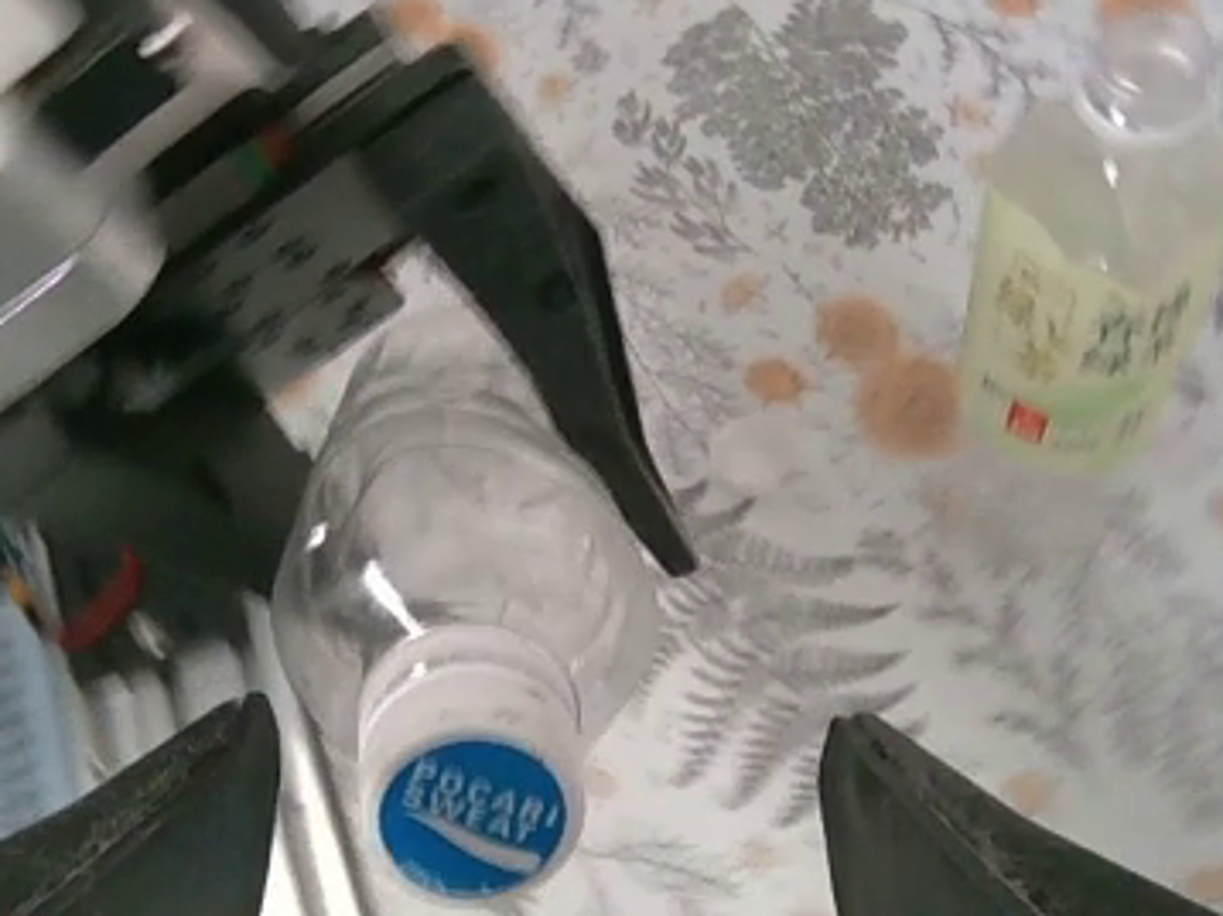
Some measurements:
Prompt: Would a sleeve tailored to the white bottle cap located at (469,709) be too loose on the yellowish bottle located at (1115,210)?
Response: no

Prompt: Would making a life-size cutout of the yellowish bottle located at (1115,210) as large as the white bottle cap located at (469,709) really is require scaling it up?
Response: no

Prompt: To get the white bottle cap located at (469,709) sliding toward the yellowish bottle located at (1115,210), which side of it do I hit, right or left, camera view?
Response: left

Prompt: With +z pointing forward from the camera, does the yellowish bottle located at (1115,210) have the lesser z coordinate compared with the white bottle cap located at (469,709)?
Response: no

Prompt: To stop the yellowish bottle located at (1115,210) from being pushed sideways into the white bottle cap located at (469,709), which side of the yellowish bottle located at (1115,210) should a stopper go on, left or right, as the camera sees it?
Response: left

